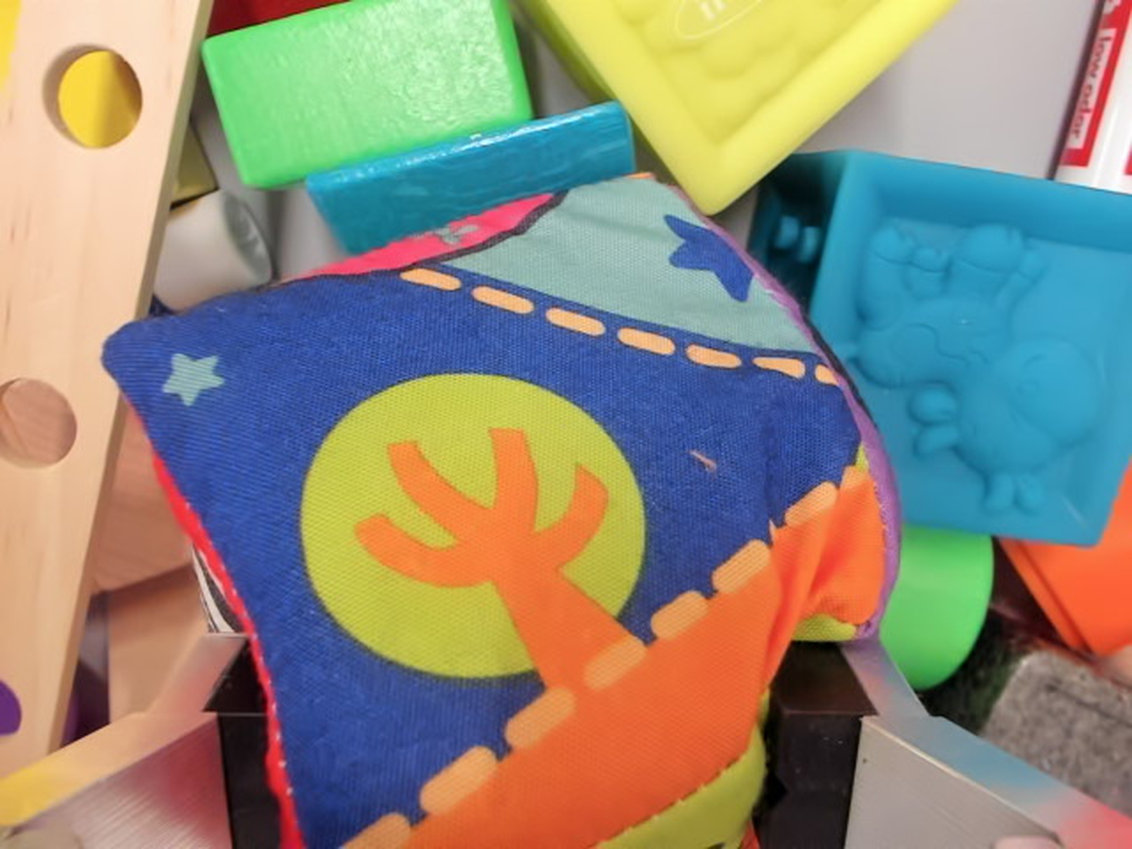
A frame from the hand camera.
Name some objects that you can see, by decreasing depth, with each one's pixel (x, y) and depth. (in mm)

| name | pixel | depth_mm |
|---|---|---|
| orange block | [1085, 593] | 166 |
| green cylinder | [938, 607] | 164 |
| white plastic cylinder | [213, 244] | 163 |
| blue rubber block | [982, 319] | 137 |
| wooden plank with holes | [80, 229] | 135 |
| green wooden block | [333, 87] | 133 |
| yellow rubber block | [722, 91] | 128 |
| blue rubber block | [372, 204] | 123 |

